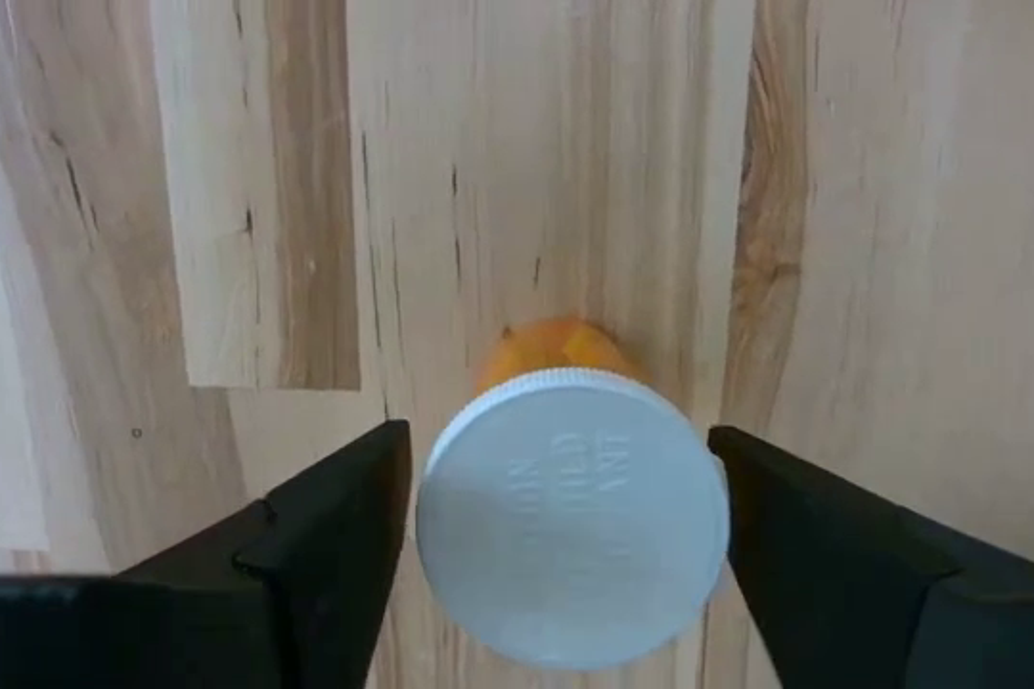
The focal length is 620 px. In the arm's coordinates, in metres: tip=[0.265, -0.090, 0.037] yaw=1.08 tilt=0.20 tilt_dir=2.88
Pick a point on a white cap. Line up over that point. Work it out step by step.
White cap: at (573, 496)
Where the gripper would land: (568, 458)
Gap right in the picture ≈ 0.000 m
Gap up in the picture ≈ 0.001 m
Picture right, in the arm's axes = (cos(yaw), sin(yaw)) = (cos(1.08), sin(1.08)) = (0.471, 0.882)
Picture up, in the arm's axes = (-sin(yaw), cos(yaw)) = (-0.882, 0.471)
Move = gap right × picture right + gap up × picture up = 0.000 × (0.471, 0.882) + 0.001 × (-0.882, 0.471) = (-0.001, 0.000) m
Goal = tip + move = (0.265, -0.090) + (-0.001, 0.000) = (0.264, -0.090) m
Length of the move = √((-0.001)² + 0.000²) = 0.001 m
Lined up before moving (within 0.02 m)? 0.001 < 0.02, so yes
